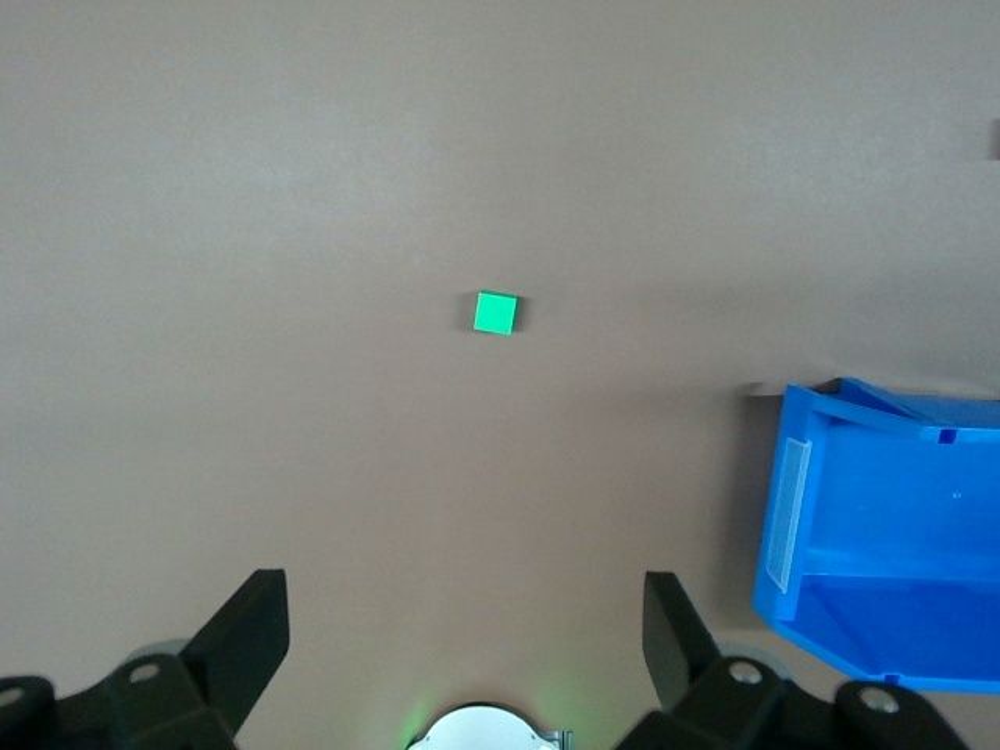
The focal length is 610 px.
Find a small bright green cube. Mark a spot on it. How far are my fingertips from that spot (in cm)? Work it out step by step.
Where the fingertips would meet: at (466, 610), depth ≈ 16.4 cm
Small bright green cube: at (494, 308), depth ≈ 56.9 cm
Forward = object depth − fingertip depth = 56.9 − 16.4 = 40.5 cm
Right of the fingertips ≈ 0.1 cm
Down from the fingertips ≈ -13.1 cm
Total distance = √(forward² + right² + down²) = √(40.5² + 0.1² + (-13.1)²) = 42.6 cm
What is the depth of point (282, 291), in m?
0.596
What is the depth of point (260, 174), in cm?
57.0
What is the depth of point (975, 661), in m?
0.543
